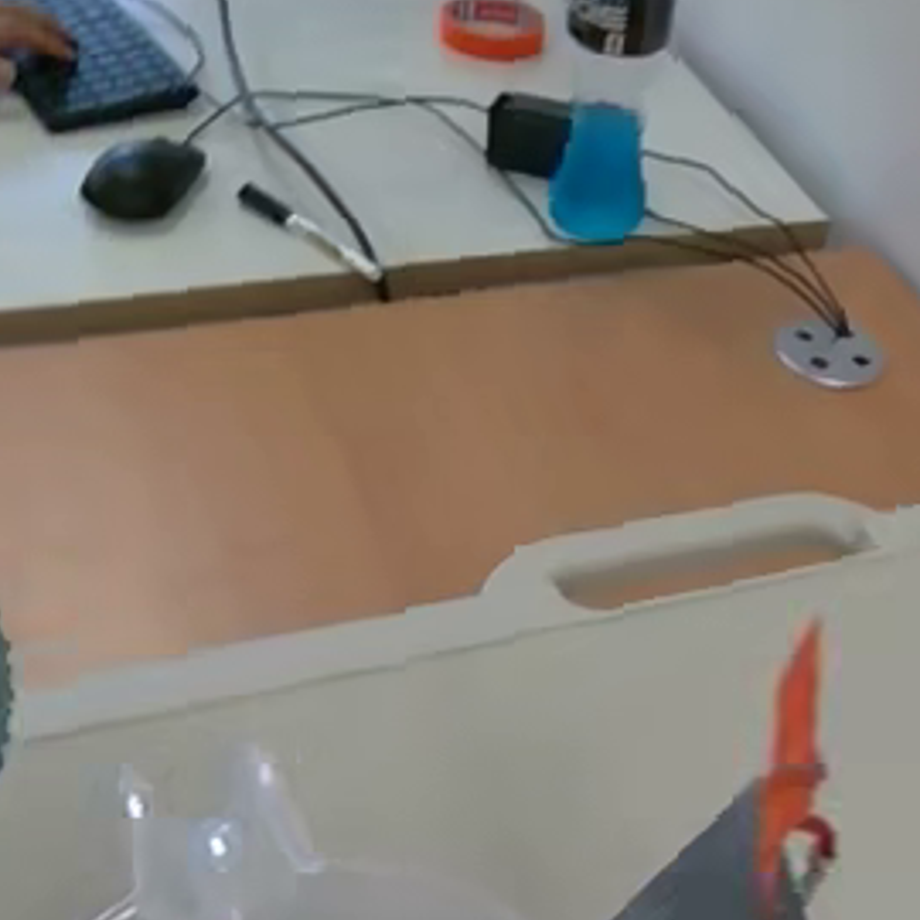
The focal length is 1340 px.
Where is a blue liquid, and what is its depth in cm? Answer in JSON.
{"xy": [598, 192], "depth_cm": 91.4}
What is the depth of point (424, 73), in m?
1.075
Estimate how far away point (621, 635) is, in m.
0.376
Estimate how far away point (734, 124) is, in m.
1.081
